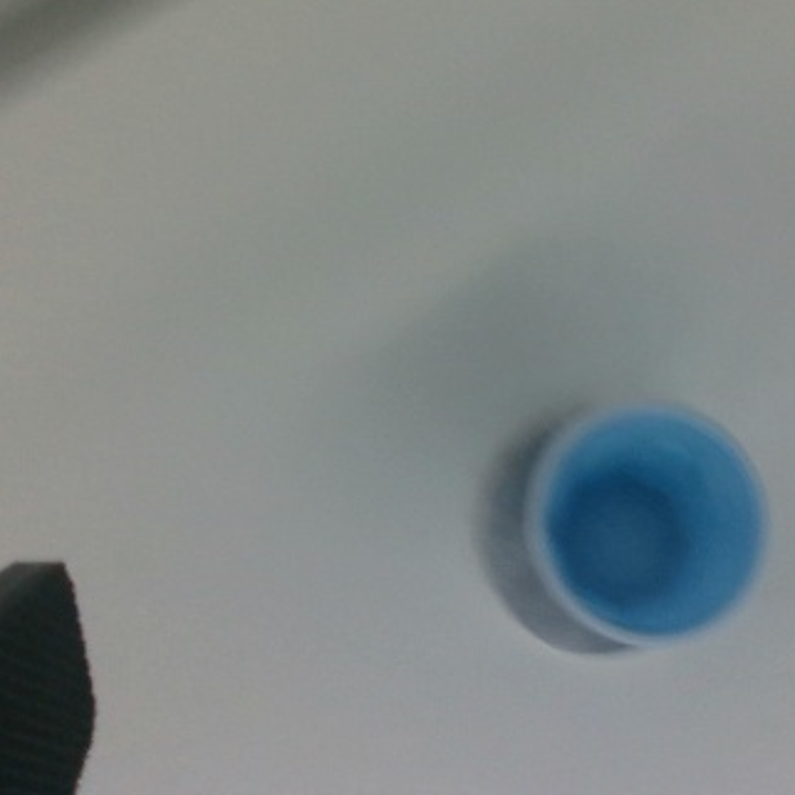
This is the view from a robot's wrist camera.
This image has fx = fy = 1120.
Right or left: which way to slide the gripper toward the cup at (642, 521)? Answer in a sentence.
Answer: In the photo, the cup at (642, 521) is found to the right of the gripper.
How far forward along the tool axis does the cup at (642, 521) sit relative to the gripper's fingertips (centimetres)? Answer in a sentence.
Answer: The forward offset of the cup at (642, 521) from the gripper's fingertips along the gripper's axis is 24.8 centimeters.
